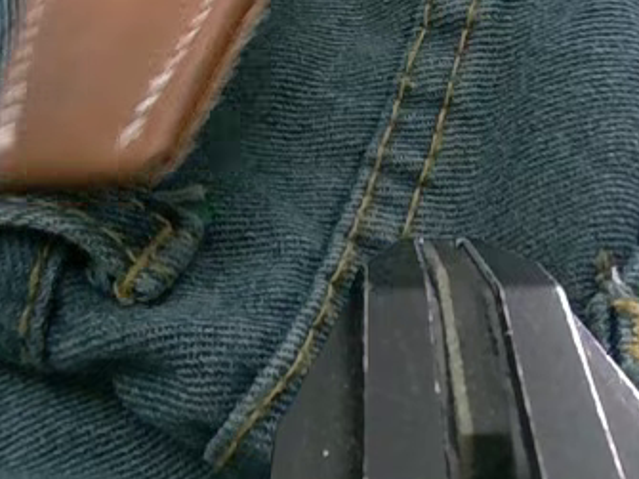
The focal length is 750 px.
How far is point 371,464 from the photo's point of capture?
56 mm

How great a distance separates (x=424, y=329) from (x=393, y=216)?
35 millimetres

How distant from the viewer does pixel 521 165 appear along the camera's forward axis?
101 mm

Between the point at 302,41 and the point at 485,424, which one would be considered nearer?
the point at 485,424

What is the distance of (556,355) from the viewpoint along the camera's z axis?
0.209 ft

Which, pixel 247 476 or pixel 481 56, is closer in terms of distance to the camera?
pixel 247 476

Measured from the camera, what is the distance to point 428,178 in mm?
104

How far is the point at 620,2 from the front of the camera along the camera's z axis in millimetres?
108

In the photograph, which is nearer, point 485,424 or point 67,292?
point 485,424

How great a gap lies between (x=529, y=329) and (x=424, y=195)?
0.04 m

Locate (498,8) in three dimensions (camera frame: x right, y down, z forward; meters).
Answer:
(0.027, -0.035, 0.114)

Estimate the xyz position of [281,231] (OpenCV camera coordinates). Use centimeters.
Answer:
(-0.5, -0.1, 10.0)

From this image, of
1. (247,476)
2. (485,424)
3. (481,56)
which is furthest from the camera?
(481,56)

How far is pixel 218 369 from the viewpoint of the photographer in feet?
0.28

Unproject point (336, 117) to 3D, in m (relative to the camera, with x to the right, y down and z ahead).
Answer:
(0.003, -0.018, 0.110)

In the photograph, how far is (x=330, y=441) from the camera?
0.06 meters

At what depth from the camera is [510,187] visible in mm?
100

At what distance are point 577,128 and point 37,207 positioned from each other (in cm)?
6.9

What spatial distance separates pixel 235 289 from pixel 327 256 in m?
0.01

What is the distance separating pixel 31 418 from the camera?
0.303 ft

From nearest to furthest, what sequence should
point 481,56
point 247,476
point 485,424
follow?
point 485,424
point 247,476
point 481,56
